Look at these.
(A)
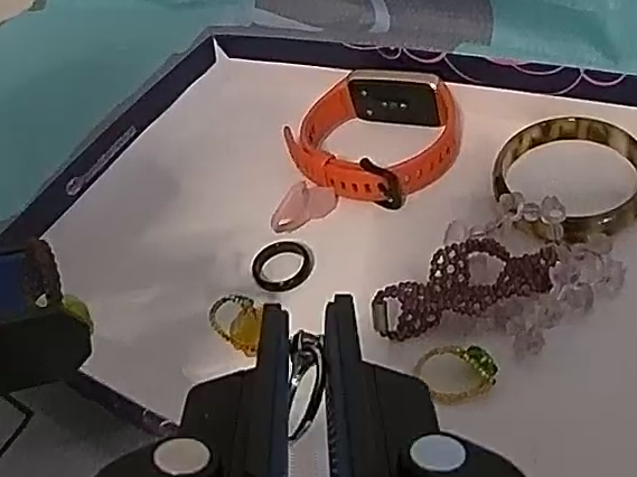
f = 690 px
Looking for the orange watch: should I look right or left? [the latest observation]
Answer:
Right.
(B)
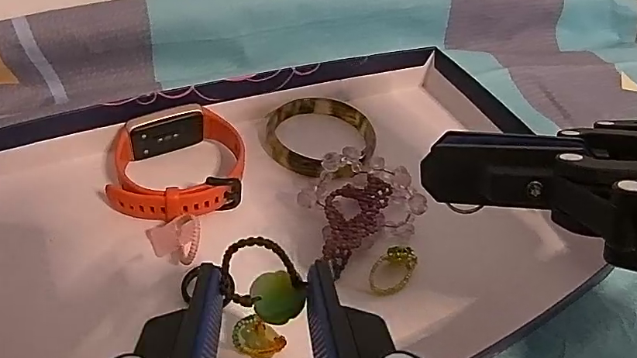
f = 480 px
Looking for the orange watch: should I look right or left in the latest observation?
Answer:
Left.
